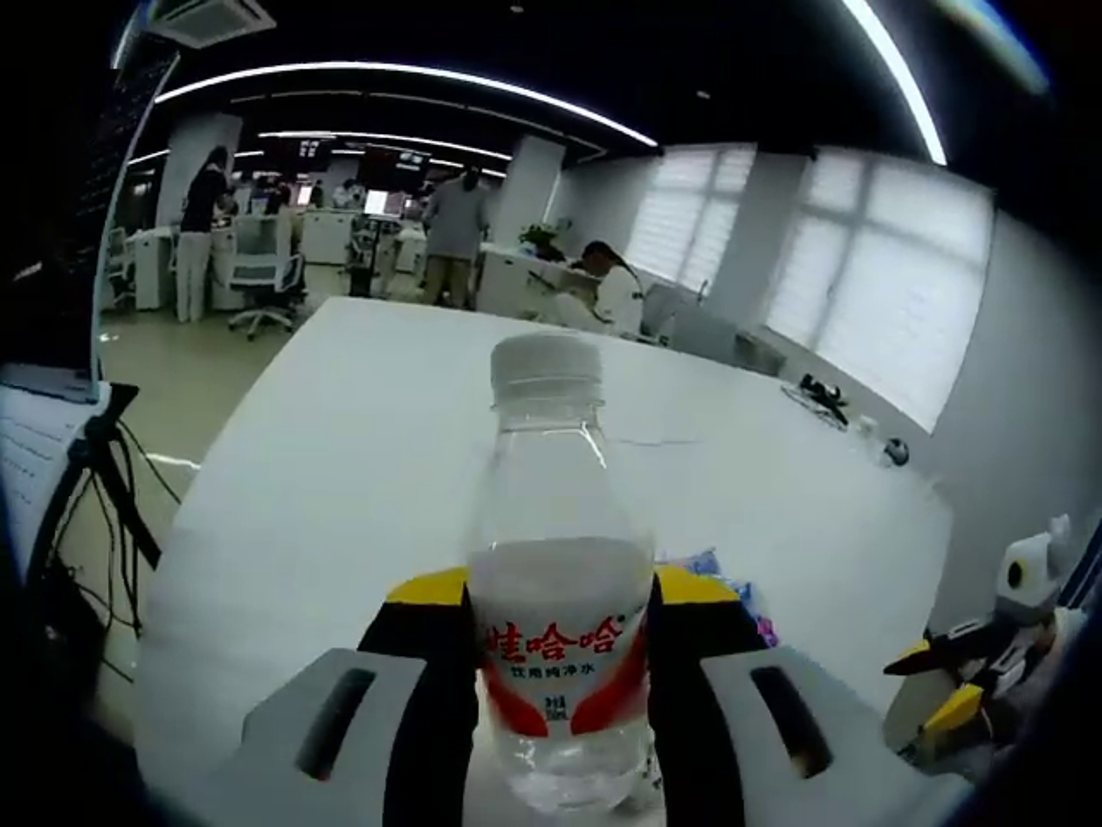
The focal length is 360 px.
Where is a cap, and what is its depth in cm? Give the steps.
Location: (534, 366)
Endpoints: (491, 368), (599, 364)
Apparent size = sqrt((599 - 491)^2 + (368 - 364)^2) = 108 px
True size ≈ 2.9 cm
Depth = focal length * true size / apparent size = 360 * 2.9 / 108 = 9.7 cm
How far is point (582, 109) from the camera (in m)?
3.25
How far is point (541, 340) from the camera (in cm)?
9.4
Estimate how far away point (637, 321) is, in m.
2.37
